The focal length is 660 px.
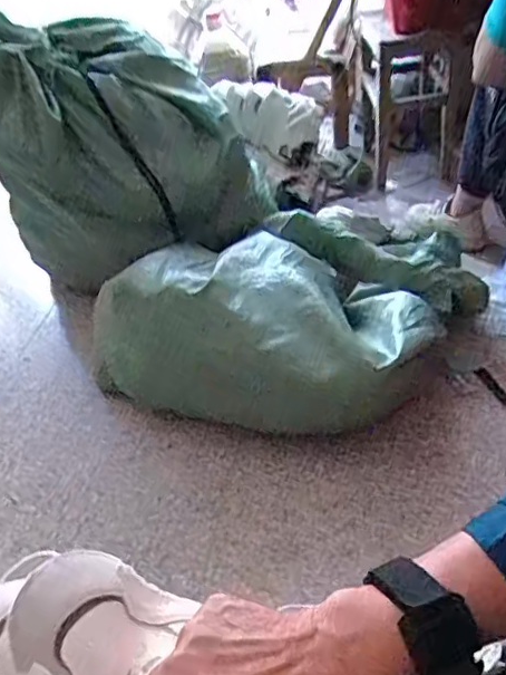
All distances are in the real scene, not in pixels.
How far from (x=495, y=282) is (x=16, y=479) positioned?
3.560 ft

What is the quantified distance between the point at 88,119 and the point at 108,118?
3.8cm

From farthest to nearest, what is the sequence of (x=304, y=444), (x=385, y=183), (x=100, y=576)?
(x=385, y=183) > (x=304, y=444) > (x=100, y=576)

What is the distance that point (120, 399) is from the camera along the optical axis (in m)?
1.34

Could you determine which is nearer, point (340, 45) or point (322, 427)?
point (322, 427)

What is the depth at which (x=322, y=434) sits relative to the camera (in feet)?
3.97

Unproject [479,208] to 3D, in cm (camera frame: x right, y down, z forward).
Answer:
(51.2, -29.0, 150.6)

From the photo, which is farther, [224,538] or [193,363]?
[193,363]

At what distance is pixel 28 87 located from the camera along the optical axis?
1.31m

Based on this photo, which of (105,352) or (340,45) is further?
(340,45)

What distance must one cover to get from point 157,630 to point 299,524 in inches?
27.47

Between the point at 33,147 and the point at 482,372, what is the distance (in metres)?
0.97

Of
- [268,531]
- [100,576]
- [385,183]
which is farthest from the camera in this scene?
[385,183]

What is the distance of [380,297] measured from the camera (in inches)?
49.60

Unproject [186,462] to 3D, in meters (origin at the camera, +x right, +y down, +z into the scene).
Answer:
(-0.121, 0.229, 1.206)

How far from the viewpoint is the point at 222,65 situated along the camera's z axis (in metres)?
2.27

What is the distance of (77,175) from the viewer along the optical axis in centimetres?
136.2

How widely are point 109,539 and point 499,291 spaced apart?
913 millimetres

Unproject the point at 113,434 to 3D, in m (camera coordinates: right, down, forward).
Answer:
(-0.271, 0.190, 1.293)

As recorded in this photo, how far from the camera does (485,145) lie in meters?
1.21

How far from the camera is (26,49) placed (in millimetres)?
1333

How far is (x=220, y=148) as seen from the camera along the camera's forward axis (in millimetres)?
1417

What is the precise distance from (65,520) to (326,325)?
57.0cm
